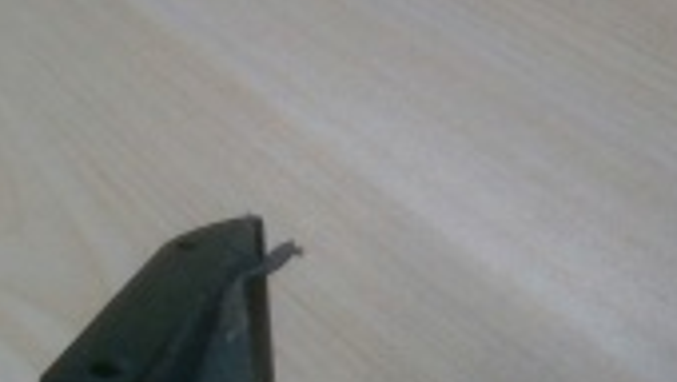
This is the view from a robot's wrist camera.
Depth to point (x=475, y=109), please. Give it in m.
Point (x=475, y=109) is at a depth of 0.155 metres.
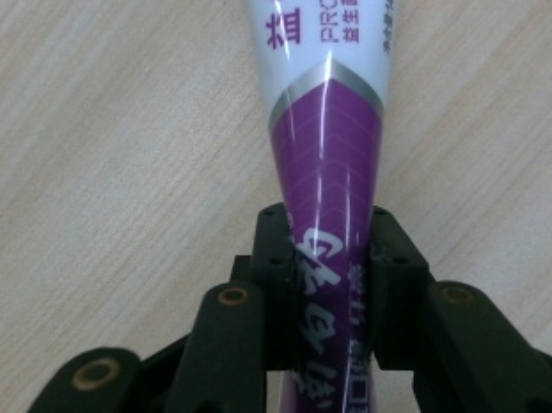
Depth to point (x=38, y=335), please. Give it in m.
Point (x=38, y=335) is at a depth of 0.121 metres.
